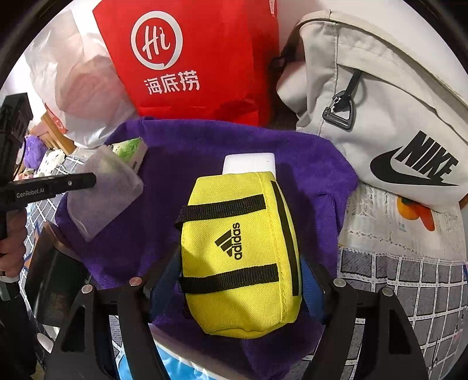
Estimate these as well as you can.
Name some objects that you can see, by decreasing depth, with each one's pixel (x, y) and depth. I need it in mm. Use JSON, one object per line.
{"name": "white plastic bag", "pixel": [117, 186], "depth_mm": 178}
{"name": "purple towel", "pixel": [316, 181], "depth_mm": 156}

